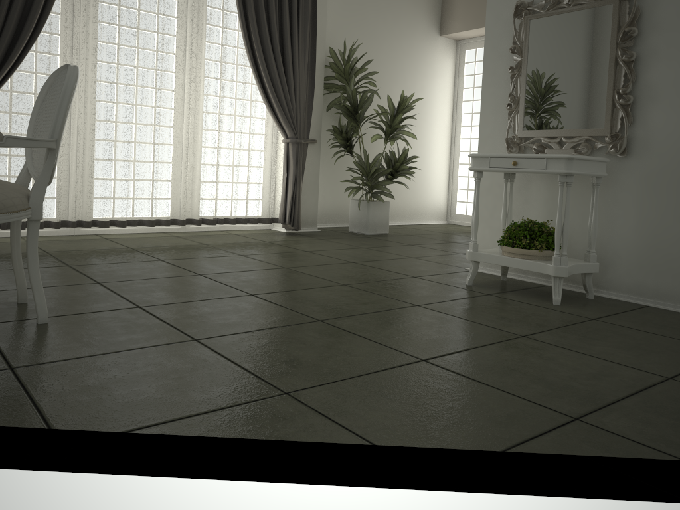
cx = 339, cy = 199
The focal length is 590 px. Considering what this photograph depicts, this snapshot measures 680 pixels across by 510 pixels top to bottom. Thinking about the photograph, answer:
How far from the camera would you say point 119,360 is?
1940mm

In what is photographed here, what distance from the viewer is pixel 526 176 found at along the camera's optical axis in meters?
3.86

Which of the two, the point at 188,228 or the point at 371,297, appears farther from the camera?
the point at 188,228

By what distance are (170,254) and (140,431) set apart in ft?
9.55

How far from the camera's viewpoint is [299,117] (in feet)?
19.0

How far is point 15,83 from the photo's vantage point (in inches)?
174

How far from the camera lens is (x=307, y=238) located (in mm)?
5631

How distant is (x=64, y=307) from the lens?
2.59 metres

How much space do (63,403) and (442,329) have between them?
152cm

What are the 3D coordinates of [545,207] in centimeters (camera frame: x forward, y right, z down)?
(376, 132, 5)

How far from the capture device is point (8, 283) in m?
3.01

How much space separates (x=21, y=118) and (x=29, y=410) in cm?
354

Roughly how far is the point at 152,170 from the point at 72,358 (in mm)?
3287

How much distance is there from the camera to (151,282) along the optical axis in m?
3.22

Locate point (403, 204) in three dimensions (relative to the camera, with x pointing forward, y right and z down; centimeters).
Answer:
(755, 82, 7)

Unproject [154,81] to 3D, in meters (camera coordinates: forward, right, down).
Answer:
(5.02, -1.59, -1.01)

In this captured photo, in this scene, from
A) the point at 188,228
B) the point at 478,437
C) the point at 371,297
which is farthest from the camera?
the point at 188,228

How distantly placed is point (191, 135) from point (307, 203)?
4.84 ft

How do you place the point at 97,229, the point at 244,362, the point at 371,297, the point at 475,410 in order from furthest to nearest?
the point at 97,229, the point at 371,297, the point at 244,362, the point at 475,410

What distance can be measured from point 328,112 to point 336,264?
295cm

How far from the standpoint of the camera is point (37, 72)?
450 cm

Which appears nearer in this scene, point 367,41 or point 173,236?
point 173,236

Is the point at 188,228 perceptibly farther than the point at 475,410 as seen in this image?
Yes
